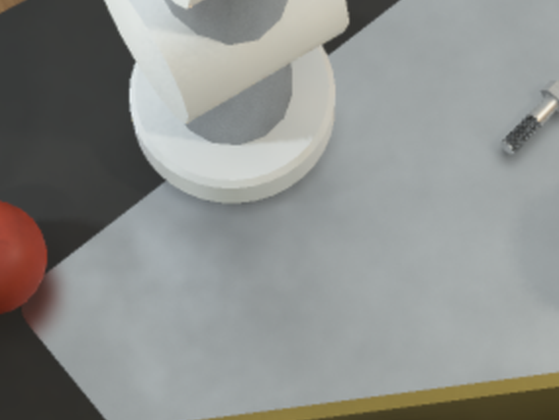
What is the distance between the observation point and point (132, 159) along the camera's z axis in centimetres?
131.4

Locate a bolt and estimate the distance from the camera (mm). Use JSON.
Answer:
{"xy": [540, 114], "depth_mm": 1303}

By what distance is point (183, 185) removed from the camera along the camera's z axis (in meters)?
1.289

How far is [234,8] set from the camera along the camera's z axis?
1.069 meters

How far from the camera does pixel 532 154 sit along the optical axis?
1.310m
